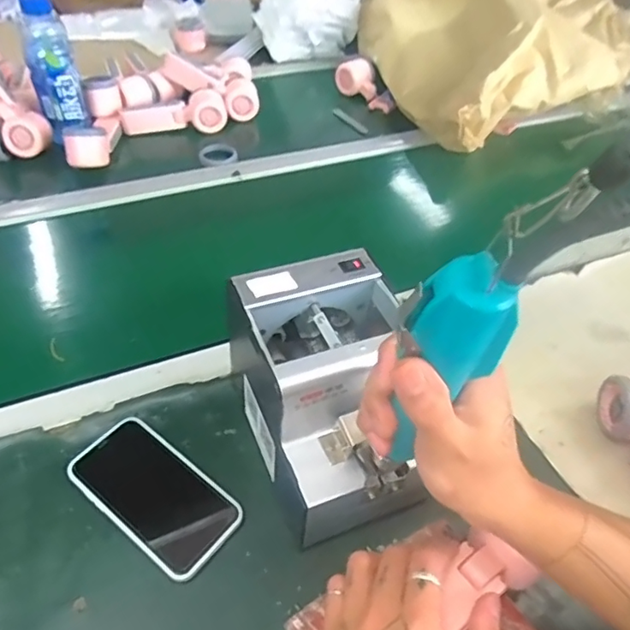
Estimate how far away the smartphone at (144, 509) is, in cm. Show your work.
Edges: (98, 438), (216, 552)
Actual size parallel to the image plane ≈ 13.8 cm
Apparent size = √((216 - 98)² + (552 - 438)²) = 164 px
Focal length ≈ 550 px
Depth = focal length · actual size / apparent size = 550 · 13.8 / 164 = 46.3 cm
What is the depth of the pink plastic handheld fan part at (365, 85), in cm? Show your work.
Edges: (351, 58), (386, 114)
Actual size parallel to the image plane ≈ 12.2 cm
Apparent size = √((386 - 351)² + (114 - 58)²) = 66 px
Depth = focal length · actual size / apparent size = 550 · 12.2 / 66 = 101.7 cm
